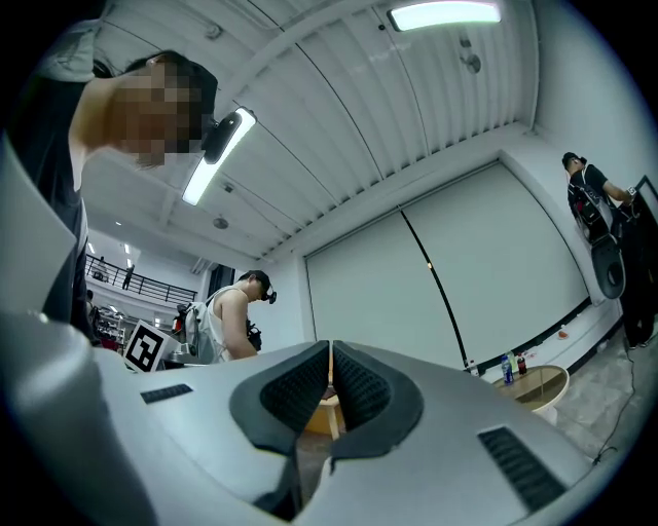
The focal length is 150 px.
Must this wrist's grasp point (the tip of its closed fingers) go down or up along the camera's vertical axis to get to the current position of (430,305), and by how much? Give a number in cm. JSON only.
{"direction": "down", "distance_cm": 38.4}

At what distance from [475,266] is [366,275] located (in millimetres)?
1269

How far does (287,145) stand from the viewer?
54.57 inches

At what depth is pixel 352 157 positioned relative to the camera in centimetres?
163.7

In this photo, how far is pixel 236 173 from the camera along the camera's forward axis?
1.503 m

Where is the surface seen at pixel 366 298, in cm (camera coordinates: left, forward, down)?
(-43.4, 189.0, 42.7)

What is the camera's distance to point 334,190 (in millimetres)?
2020

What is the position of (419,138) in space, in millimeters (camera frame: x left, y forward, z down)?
(-1075, 1435, -1541)

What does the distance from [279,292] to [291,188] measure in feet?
5.353

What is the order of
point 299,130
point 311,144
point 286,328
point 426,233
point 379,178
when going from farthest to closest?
point 286,328
point 379,178
point 426,233
point 311,144
point 299,130

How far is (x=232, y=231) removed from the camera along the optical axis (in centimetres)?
227.6

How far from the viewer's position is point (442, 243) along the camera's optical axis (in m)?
1.554

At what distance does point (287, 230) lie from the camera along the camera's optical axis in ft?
8.310

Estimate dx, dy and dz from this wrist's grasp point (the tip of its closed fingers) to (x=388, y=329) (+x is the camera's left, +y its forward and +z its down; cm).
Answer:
(-64.3, 152.1, 68.2)

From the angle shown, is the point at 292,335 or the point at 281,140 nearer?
the point at 281,140

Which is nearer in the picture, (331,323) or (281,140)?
(281,140)

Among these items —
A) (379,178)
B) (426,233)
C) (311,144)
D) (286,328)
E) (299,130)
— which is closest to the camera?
(299,130)

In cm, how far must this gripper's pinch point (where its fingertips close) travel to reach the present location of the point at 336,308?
205.2

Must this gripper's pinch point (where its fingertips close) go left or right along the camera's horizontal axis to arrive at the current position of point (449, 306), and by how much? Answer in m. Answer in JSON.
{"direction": "right", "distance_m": 1.210}

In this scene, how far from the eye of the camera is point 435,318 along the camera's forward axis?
1.384 metres

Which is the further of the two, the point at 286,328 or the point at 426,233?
the point at 286,328

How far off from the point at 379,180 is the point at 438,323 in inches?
75.55

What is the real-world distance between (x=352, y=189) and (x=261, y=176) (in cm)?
120.3

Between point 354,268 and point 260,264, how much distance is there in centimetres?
199.8

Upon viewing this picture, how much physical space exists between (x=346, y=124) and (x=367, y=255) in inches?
61.96

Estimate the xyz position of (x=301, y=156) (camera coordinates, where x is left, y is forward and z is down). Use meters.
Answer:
(0.337, 1.529, -1.211)

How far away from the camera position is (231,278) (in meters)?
4.416
